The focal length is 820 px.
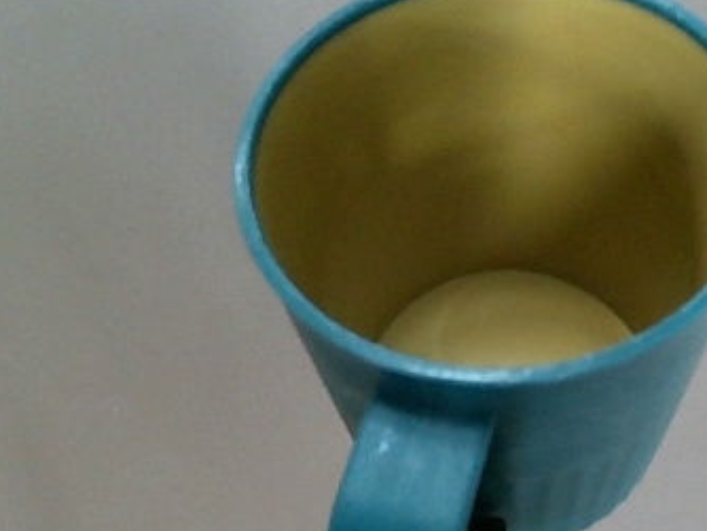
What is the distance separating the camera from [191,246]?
0.477m

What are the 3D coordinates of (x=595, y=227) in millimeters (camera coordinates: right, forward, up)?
(56, 184, 9)

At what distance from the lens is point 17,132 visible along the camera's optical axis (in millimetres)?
520

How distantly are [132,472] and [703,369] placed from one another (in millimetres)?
305

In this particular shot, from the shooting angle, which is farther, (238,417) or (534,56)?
(238,417)

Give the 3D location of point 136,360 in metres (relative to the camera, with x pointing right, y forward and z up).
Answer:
(-0.117, 0.470, -0.053)

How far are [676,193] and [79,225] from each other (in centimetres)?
40.6

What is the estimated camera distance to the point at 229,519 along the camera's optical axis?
438 millimetres

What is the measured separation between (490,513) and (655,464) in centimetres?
27.2

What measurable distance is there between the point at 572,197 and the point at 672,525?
0.268 metres

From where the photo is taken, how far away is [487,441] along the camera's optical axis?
117 mm

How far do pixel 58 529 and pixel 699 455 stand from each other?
339 millimetres

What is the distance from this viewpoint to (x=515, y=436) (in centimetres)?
12.3

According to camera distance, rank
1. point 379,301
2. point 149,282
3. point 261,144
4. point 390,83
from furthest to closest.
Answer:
point 149,282 > point 379,301 > point 390,83 > point 261,144

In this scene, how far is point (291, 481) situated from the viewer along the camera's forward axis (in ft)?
1.425

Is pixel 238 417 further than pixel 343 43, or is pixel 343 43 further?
pixel 238 417

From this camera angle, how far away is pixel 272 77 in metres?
0.140

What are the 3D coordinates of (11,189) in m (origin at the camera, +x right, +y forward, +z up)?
(-0.197, 0.512, 0.044)

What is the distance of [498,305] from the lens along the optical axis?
0.690 feet

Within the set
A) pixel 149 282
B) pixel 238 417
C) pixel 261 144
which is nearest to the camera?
pixel 261 144

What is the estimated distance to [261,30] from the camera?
49.5 cm

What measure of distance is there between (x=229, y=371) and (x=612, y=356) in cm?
36.4
